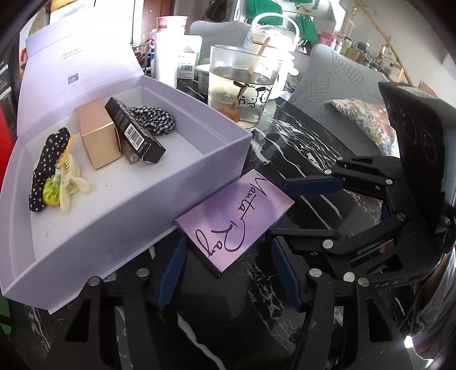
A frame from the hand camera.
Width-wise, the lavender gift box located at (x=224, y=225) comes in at 0.048 metres.
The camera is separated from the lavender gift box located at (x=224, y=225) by 0.122 metres.
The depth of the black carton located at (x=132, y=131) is 0.143 metres.
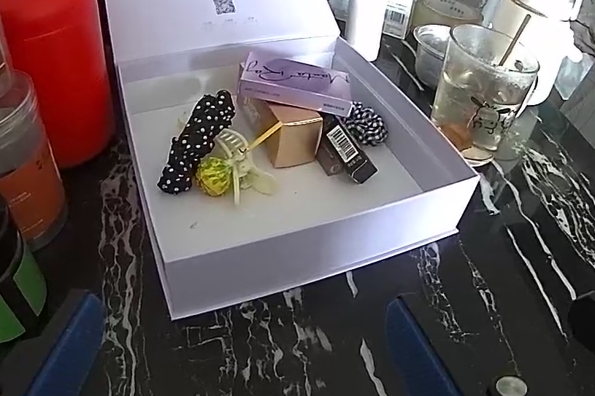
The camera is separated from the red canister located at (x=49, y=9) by 0.275 metres.
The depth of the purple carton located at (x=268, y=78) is 0.343 metres.
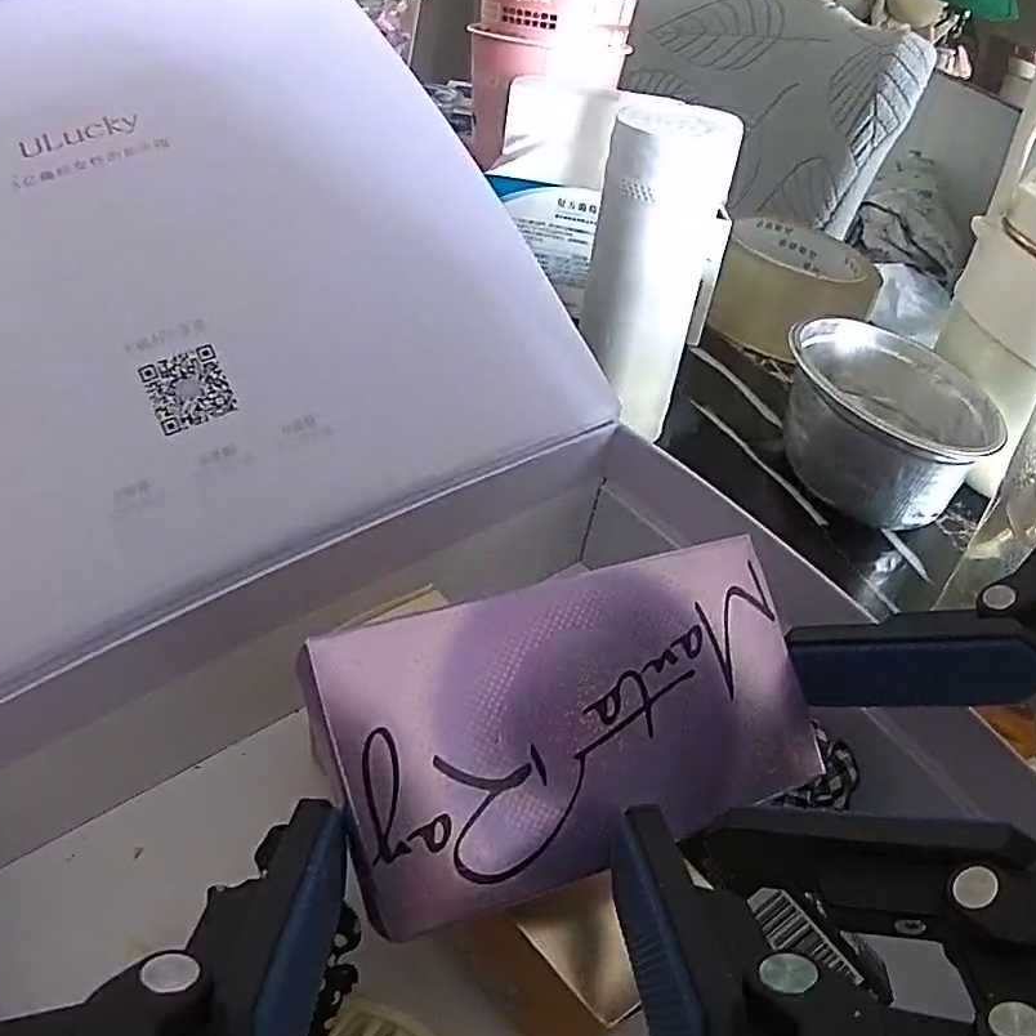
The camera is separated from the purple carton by 0.125 metres.
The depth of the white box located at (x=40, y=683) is 0.145 metres.
